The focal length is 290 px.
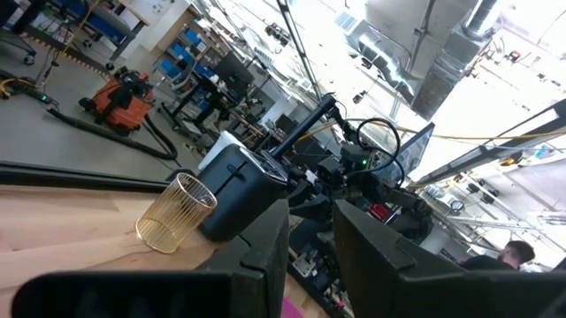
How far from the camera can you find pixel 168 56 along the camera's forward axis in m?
5.26

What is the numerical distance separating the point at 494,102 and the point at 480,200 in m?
2.08

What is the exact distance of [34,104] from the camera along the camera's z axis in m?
2.32

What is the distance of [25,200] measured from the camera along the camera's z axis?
0.33 m

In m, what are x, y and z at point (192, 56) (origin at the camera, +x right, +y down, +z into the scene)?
(-1.683, -1.894, 5.154)

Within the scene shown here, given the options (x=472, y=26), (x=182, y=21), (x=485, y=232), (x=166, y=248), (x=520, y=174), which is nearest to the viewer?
(x=166, y=248)

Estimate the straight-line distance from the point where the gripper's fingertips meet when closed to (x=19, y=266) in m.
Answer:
0.31

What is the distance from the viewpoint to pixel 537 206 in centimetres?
375.6

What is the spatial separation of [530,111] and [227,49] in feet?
14.76

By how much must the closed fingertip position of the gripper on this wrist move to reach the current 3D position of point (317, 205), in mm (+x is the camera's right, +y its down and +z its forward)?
(51, 66, 452)

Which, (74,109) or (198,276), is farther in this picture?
(74,109)

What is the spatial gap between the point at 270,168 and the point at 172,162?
3.22m

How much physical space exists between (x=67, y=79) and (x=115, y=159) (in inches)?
56.80

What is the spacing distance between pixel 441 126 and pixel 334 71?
1.87 meters

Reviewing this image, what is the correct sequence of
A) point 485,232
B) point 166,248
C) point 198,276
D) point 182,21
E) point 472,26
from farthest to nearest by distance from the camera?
1. point 182,21
2. point 485,232
3. point 472,26
4. point 166,248
5. point 198,276

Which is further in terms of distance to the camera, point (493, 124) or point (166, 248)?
point (493, 124)

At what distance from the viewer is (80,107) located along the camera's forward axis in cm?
289.1

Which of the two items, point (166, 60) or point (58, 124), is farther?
point (166, 60)

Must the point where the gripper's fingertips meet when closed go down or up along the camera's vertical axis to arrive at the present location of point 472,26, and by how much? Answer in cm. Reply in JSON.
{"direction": "up", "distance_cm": 103.2}

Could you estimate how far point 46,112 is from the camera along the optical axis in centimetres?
235.5

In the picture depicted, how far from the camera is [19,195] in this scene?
32.7cm

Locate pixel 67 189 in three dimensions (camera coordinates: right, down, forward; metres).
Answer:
(-0.303, 0.038, 0.394)

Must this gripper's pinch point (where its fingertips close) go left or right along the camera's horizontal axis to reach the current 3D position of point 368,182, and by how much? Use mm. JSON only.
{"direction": "right", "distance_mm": 176}

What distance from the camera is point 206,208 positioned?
438mm

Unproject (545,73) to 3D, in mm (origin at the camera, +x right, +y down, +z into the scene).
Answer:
(2205, -749, 2414)

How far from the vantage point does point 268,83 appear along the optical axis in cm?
520.8

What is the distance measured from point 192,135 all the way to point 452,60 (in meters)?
4.07
